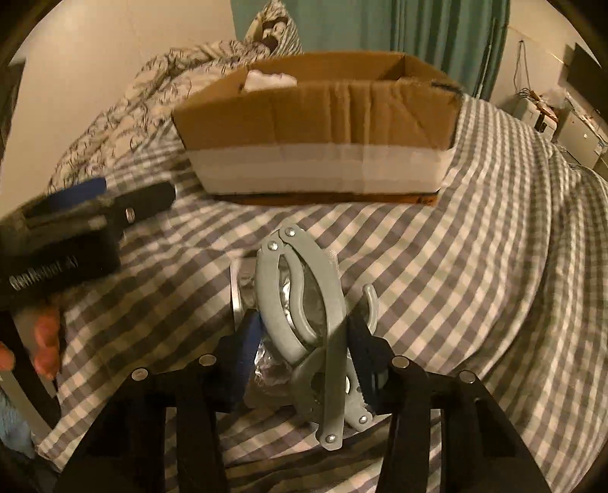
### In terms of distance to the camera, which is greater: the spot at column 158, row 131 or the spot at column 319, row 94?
Comparing how far the spot at column 158, row 131 and the spot at column 319, row 94 are from the camera, the farther is the spot at column 158, row 131.

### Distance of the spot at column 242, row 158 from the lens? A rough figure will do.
The spot at column 242, row 158 lies at roughly 7 in from the camera.

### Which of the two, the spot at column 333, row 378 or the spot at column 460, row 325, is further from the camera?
Given the spot at column 333, row 378 and the spot at column 460, row 325, the farther one from the lens is the spot at column 460, row 325.

